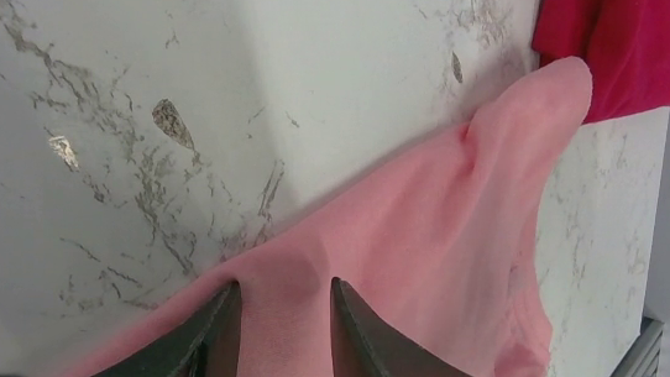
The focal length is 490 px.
1. Robot, is the pink cloth near (430, 235) under 0.041 m from your finger tips?
No.
